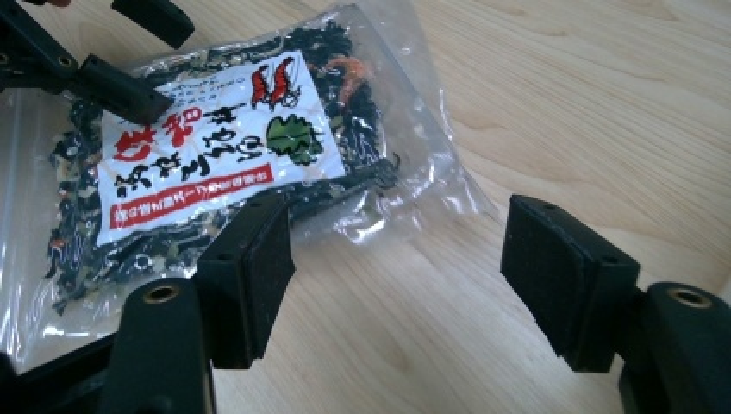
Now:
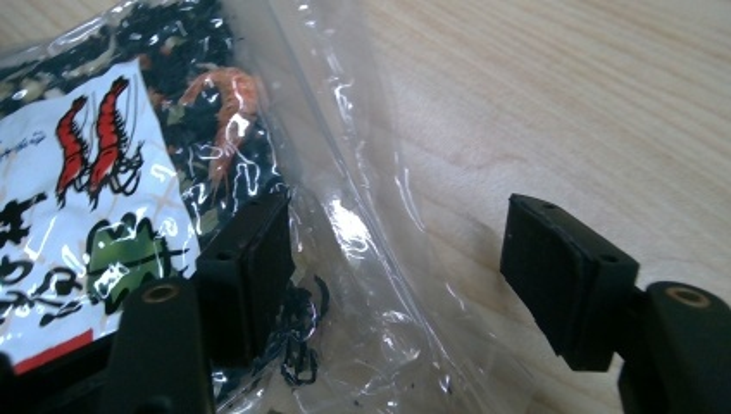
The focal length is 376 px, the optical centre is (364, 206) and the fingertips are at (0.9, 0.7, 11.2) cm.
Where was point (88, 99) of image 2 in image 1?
[269, 66]
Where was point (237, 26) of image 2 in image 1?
[356, 39]
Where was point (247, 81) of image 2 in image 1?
[360, 64]
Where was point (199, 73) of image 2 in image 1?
[333, 58]
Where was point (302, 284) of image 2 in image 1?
[387, 155]
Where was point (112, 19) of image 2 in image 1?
[282, 34]
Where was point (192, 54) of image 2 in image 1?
[329, 50]
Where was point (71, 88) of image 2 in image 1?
[258, 61]
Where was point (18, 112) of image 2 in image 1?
[228, 69]
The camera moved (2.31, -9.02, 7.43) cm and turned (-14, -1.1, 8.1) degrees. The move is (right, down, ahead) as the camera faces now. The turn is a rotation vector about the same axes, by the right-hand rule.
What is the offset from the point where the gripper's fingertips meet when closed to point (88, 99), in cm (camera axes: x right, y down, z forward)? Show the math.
Match in image 1: (269, 66)
Lens distortion: small
Corrected for the turn = (269, 66) rotated by (14, 1.1, -8.1) degrees = (237, -33)
Disparity in x = 237 - 88 = 149 px
Pixels from centre = 237 - 364 = -127 px
Depth = (focal length * move right - pixels from centre * move ahead) / disparity = (376 * 2.31 - (-127) * 7.43) / 149 = (868.56 - (-943.61)) / 149 = 1812.17 / 149 = 12.2 cm
Right of the camera = (x - centre x) * depth / focal length = (88 - 364) * 12.2 / 376 = -9.0 cm
Down from the camera = (y - centre y) * depth / focal length = (99 - 206) * 12.2 / 376 = -3.5 cm
Offset = (right, down, depth) - fingertips = (-9.0, -3.5, 12.2) - (0.9, 0.7, 11.2) = (-9.9, -4.2, 1.0) cm
Between the fingers? no
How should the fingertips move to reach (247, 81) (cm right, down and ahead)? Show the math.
Match in image 1: (360, 64)
Lens distortion: small
Corrected for the turn = (360, 64) rotated by (14, 1.1, -8.1) degrees = (337, -52)
Disparity in y = -52 - 81 = -133 px
Pixels from centre = -52 - 206 = -258 px
Depth = (focal length * move down - pixels from centre * move ahead) / disparity = (376 * (-9.02) - (-258) * 7.43) / (-133) = (-3391.52 - (-1916.94)) / (-133) = -1474.58 / (-133) = 11.1 cm
Right of the camera = (x - centre x) * depth / focal length = (247 - 364) * 11.1 / 376 = -3.5 cm
Down from the camera = (y - centre y) * depth / focal length = (81 - 206) * 11.1 / 376 = -3.7 cm
Offset = (right, down, depth) - fingertips = (-3.5, -3.7, 11.1) - (0.9, 0.7, 11.2) = (-4.4, -4.4, -0.1) cm
Between the fingers? no
